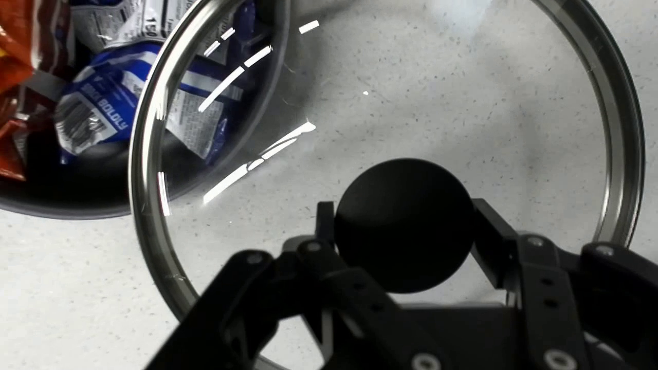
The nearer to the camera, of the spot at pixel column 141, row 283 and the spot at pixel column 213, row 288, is the spot at pixel column 213, row 288.
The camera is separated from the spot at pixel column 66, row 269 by 32.4 cm.
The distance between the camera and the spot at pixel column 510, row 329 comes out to 8.7 cm.
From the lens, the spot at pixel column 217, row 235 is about 32.3 cm away.
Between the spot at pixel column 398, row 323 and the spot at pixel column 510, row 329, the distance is 2.8 cm.
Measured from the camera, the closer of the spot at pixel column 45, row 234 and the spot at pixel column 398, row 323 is the spot at pixel column 398, row 323.
